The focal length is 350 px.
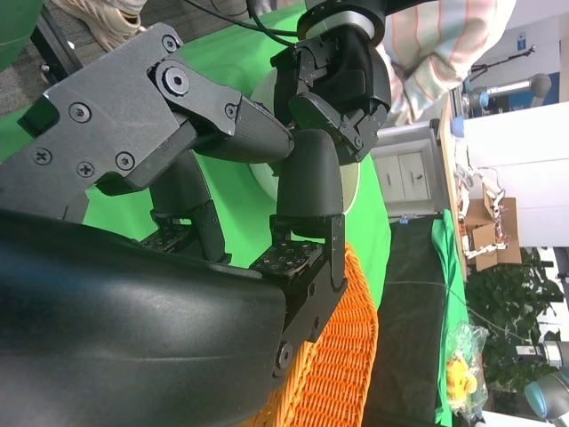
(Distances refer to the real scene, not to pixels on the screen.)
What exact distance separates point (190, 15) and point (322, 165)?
1367mm

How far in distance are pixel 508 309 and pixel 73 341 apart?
13.906 ft

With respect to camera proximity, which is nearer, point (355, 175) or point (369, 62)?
point (369, 62)

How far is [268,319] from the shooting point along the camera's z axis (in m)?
0.098

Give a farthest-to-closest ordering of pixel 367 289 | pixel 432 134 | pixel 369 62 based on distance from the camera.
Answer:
pixel 432 134, pixel 367 289, pixel 369 62

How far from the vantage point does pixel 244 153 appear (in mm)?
139

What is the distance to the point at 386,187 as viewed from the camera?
7.234ft

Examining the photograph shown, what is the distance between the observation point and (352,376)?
0.470 m

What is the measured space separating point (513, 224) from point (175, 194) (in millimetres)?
2375

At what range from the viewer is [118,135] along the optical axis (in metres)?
0.093

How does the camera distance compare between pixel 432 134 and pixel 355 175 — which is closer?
pixel 355 175

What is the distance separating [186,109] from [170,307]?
0.207 feet

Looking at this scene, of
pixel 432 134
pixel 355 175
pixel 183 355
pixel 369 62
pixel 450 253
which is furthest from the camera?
pixel 432 134

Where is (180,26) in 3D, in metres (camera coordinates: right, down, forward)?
(-0.388, -0.663, 1.218)

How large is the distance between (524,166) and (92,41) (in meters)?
2.274

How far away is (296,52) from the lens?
0.262 metres

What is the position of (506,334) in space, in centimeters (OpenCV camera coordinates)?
(69.3, 39.1, 108.9)

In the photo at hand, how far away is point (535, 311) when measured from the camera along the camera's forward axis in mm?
3427

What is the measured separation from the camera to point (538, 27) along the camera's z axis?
3498mm

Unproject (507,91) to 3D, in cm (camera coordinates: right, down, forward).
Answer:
(155.9, -86.7, 243.9)

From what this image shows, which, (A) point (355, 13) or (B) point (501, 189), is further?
(B) point (501, 189)

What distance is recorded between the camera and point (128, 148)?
95mm

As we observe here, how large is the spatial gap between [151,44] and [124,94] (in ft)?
0.061
